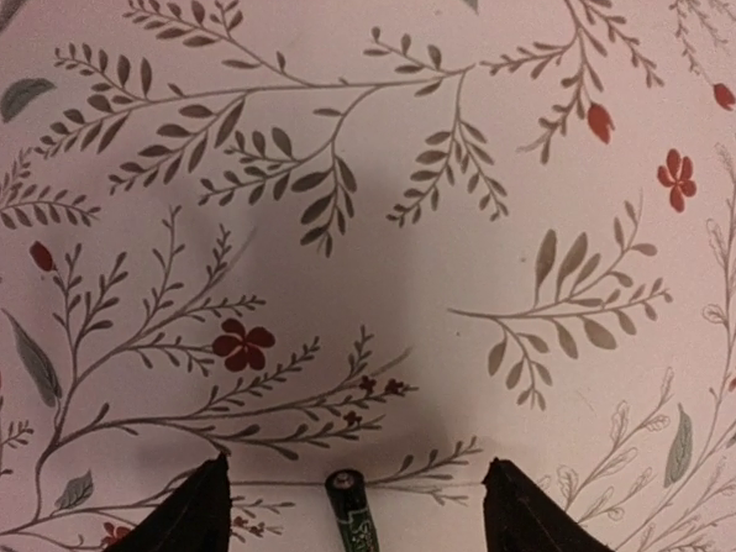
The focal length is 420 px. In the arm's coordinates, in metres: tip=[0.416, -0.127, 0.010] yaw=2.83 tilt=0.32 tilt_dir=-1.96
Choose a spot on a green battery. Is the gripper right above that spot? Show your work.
Green battery: pixel (345, 485)
Spot straight below the gripper: (357, 465)
Offset right in the image ~ -0.003 m
Offset up in the image ~ -0.003 m
Image right, in the arm's axes = (cos(yaw), sin(yaw)) = (cos(2.83), sin(2.83)) = (-0.952, 0.307)
Image up, in the arm's axes = (-sin(yaw), cos(yaw)) = (-0.307, -0.952)
Move = offset right * image right + offset up * image up = -0.003 * (-0.952, 0.307) + (-0.003) * (-0.307, -0.952) = (0.004, 0.002) m
Target = tip + move = (0.416, -0.127) + (0.004, 0.002) = (0.420, -0.125) m
Length of the move = sqrt(0.004**2 + 0.002**2) = 0.004 m
Lined up (within 0.02 m)? 0.004 < 0.02, so yes
